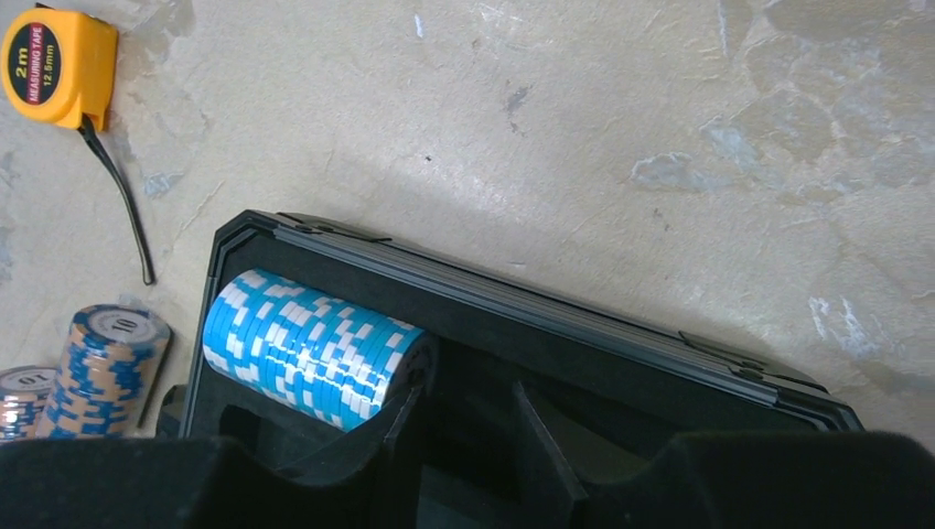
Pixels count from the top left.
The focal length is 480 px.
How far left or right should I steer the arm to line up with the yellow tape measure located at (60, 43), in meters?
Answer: Left 0.199 meters
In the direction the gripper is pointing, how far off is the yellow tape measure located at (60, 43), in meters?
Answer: 0.165 meters
